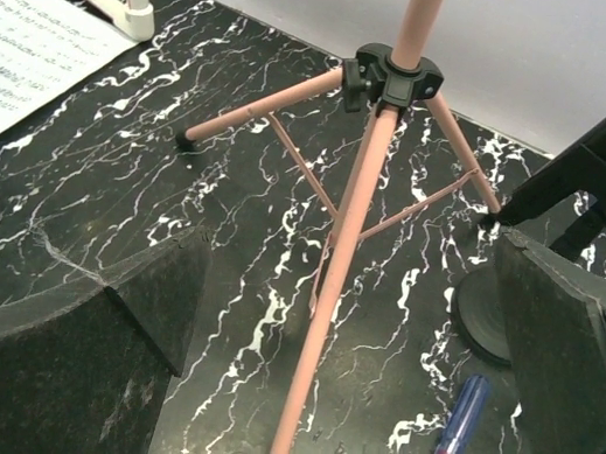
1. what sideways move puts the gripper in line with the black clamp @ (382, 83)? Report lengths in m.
0.015 m to the right, more or less.
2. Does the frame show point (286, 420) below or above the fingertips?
Point (286, 420) appears below the fingertips in the frame.
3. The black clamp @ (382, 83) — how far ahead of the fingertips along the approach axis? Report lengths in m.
0.178 m.
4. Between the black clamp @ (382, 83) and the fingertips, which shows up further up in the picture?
The black clamp @ (382, 83) is further up in the picture.
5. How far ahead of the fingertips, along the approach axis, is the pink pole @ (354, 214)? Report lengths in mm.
119 mm.
